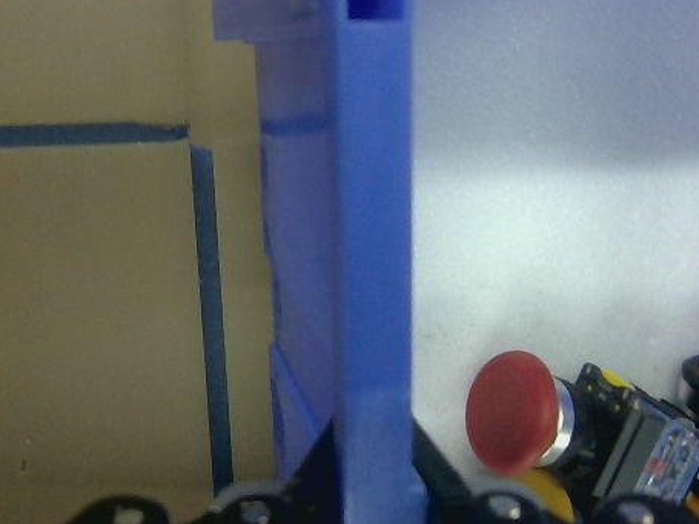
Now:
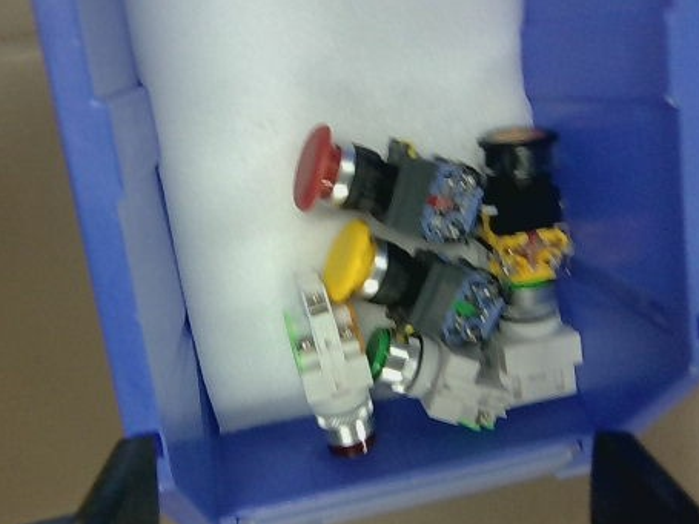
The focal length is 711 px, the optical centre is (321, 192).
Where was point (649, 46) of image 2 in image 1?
out of view
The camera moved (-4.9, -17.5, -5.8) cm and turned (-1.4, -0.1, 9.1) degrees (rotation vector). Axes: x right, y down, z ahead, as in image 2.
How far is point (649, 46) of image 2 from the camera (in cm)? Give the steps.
Same point in image 1: out of view, so can't triangulate
Depth ≈ 23.8 cm
